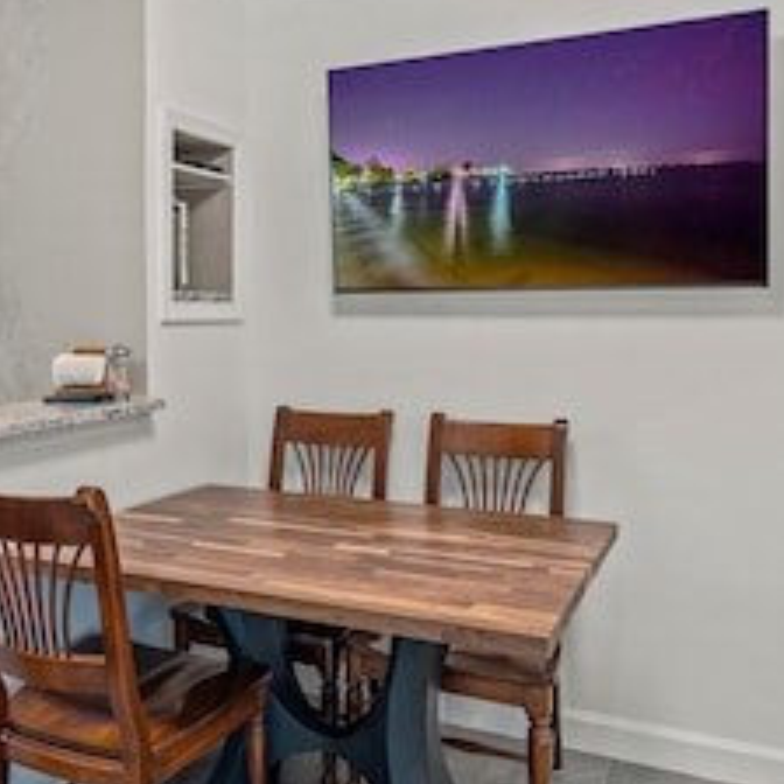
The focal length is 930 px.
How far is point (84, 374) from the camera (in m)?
2.719
